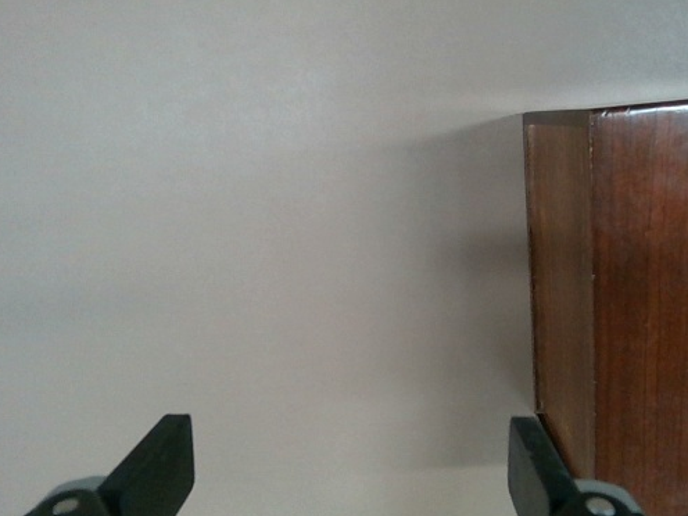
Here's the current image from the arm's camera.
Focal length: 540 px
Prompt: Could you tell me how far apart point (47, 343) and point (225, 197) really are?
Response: 28.6 centimetres.

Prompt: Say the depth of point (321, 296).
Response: 61.2 centimetres.

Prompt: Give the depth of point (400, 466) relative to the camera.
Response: 65.4 centimetres.

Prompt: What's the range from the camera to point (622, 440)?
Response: 38.6 centimetres.

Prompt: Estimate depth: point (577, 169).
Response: 37.0 centimetres.

